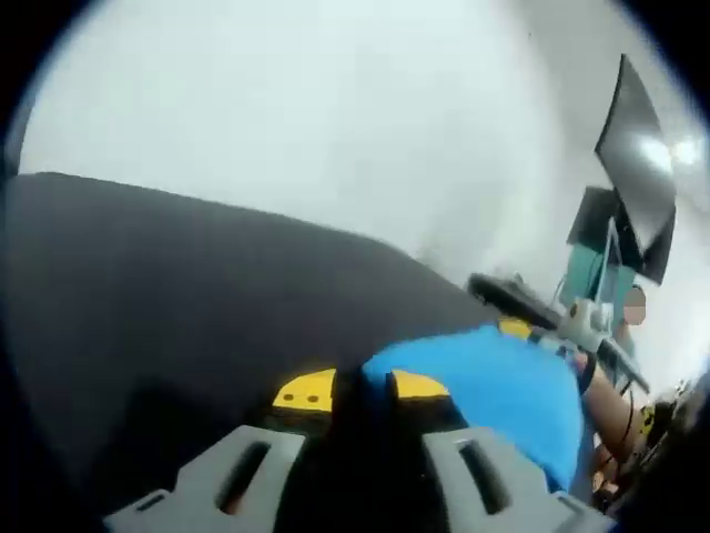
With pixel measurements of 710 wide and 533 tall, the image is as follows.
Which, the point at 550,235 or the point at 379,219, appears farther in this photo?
the point at 550,235

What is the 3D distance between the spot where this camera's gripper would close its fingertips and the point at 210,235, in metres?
0.235

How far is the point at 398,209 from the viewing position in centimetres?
70.7

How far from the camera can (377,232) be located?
0.708 metres

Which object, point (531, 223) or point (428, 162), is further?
point (531, 223)

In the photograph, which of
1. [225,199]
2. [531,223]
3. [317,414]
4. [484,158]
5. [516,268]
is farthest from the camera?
[516,268]

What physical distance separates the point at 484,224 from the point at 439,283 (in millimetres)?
709

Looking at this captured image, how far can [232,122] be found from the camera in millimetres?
360

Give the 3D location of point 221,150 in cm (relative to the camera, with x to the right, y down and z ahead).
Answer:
(-28.5, -24.0, 37.8)

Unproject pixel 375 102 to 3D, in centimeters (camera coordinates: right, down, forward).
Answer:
(4.0, -41.9, 49.2)

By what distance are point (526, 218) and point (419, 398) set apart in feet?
5.300

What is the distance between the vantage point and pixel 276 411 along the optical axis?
0.229ft

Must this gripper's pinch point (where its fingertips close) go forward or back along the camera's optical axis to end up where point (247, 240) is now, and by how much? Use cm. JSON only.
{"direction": "forward", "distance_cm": 15.8}

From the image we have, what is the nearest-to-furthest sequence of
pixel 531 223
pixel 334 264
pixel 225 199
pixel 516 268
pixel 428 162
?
pixel 334 264 → pixel 225 199 → pixel 428 162 → pixel 531 223 → pixel 516 268

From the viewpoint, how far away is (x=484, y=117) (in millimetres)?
684

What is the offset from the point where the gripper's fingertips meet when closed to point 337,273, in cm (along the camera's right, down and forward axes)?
(-2.6, -4.3, 17.5)

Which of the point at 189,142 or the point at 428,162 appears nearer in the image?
the point at 189,142

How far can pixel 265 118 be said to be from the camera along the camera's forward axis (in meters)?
0.393

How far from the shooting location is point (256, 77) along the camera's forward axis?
33.0cm

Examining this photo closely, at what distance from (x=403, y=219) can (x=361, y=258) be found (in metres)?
0.365

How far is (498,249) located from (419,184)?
83.4cm

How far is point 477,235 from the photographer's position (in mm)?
1026

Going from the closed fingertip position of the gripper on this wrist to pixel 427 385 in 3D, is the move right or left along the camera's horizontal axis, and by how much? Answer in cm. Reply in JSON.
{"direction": "right", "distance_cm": 3.2}

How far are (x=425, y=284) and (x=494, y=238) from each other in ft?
3.085

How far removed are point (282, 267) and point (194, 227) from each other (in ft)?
0.451

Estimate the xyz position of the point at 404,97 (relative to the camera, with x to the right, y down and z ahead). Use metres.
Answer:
(0.123, -0.470, 0.517)

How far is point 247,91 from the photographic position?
340 millimetres
